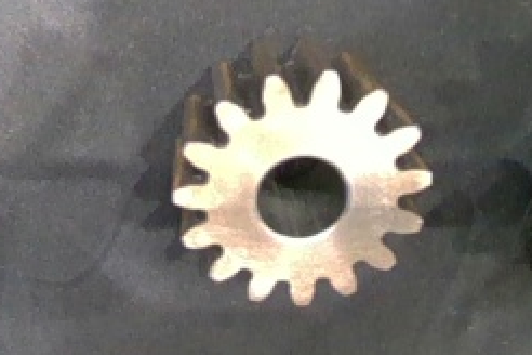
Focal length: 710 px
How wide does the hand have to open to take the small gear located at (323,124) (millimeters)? 39
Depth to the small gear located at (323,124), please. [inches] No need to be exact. 4
